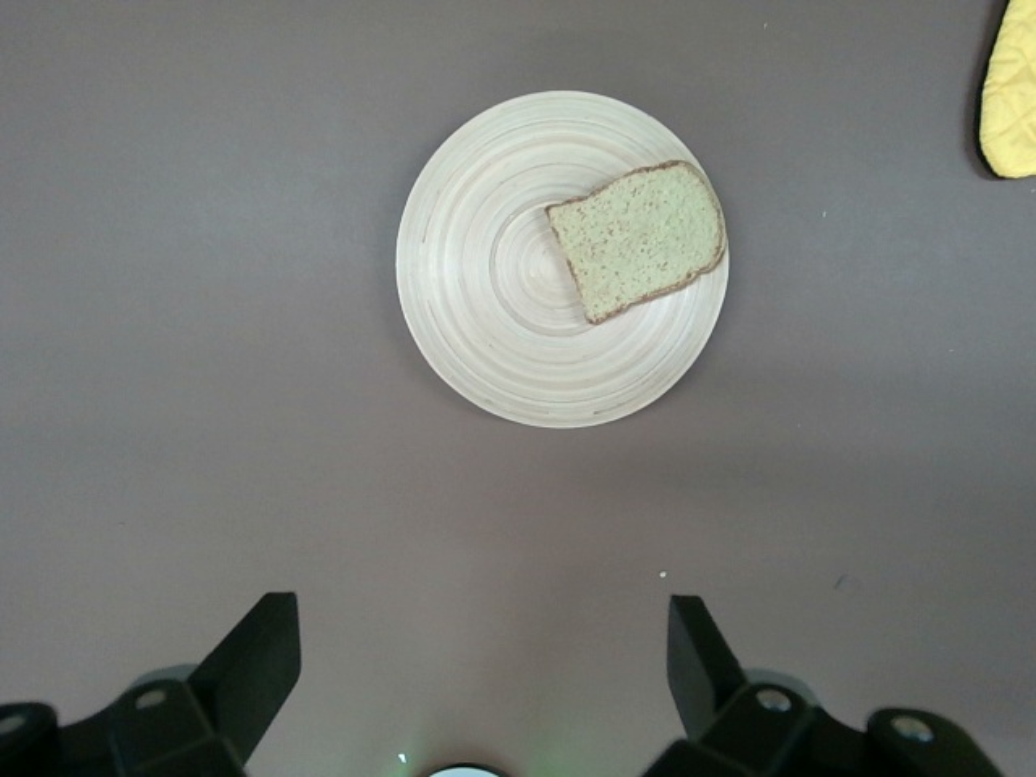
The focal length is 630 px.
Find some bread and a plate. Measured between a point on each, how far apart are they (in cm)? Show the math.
Bread: at (641, 235), depth: about 56.1 cm
Plate: at (497, 324), depth: about 60.8 cm
Difference in the image plane: about 15.1 cm
Depth difference = 60.8 - 56.1 = 4.7 cm
Total distance = sqrt(difference in the image plane^2 + depth difference^2) = sqrt(15.1^2 + 4.7^2) = 15.8 cm
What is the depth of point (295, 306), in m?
0.62
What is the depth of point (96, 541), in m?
0.66
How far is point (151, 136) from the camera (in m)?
0.59
